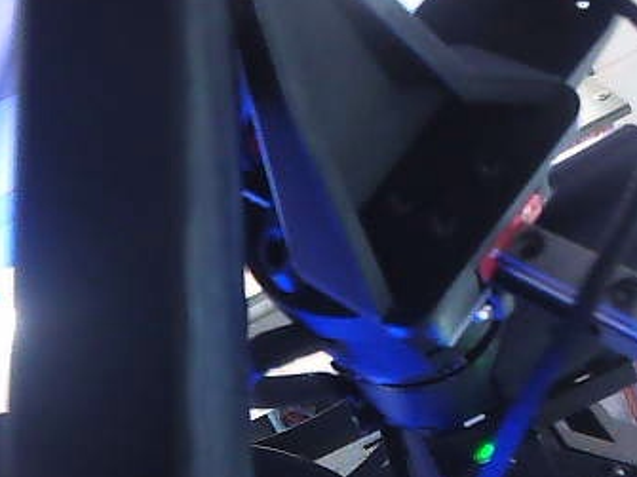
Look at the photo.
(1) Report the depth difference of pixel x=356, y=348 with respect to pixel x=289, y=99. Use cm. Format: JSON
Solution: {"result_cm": 7.5}
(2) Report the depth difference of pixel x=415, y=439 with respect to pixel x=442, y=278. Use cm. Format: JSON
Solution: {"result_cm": 11.8}
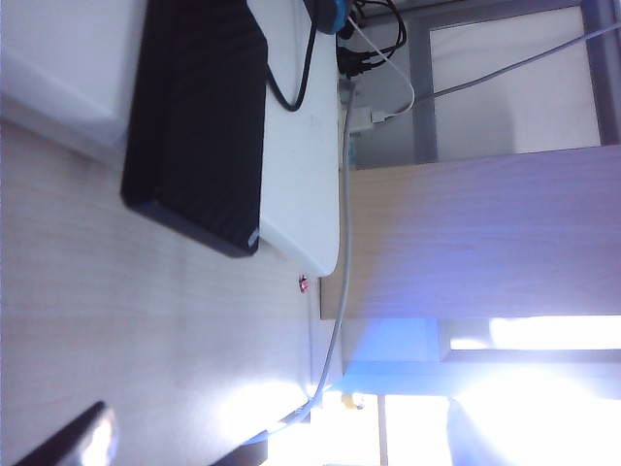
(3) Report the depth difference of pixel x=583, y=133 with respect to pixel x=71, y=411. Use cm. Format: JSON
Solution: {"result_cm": 48.0}
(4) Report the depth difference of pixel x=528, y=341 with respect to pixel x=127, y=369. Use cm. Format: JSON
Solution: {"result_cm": 42.5}
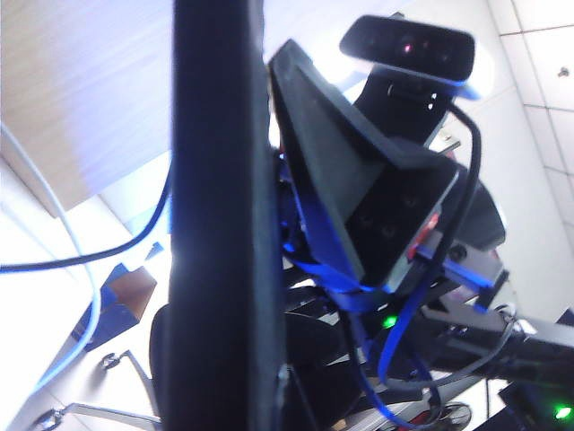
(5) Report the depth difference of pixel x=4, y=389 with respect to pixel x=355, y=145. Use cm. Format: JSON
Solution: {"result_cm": 15.1}
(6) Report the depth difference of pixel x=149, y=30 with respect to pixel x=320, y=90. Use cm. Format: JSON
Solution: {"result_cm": 28.0}
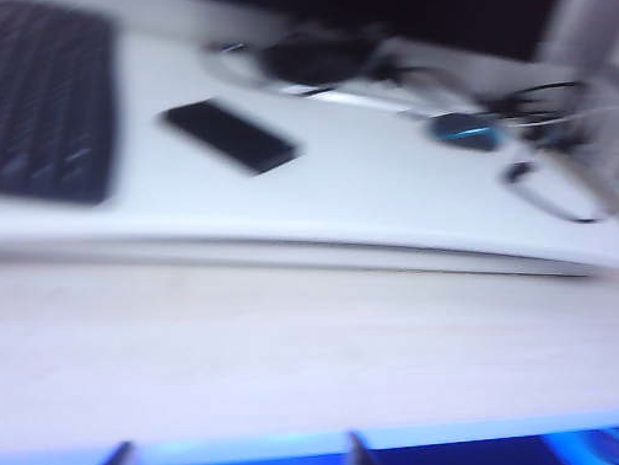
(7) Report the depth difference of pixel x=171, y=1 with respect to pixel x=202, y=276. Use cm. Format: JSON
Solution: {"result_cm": 28.8}
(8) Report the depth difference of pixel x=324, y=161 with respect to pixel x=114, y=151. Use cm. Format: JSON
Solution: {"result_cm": 12.3}
